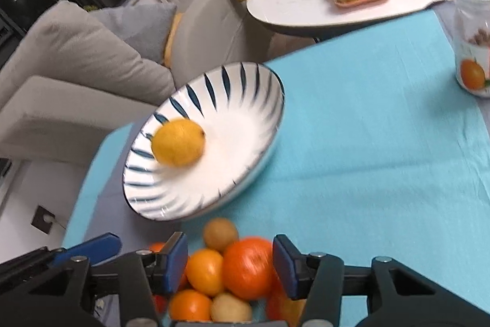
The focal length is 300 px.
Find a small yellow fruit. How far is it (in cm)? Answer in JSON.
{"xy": [178, 142], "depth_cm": 26.3}
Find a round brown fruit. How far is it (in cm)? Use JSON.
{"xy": [221, 231], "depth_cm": 20.6}
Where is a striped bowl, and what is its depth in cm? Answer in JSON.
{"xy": [236, 102], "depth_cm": 30.5}
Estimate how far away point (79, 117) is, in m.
0.503
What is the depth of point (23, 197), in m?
0.910
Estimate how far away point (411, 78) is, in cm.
20.9
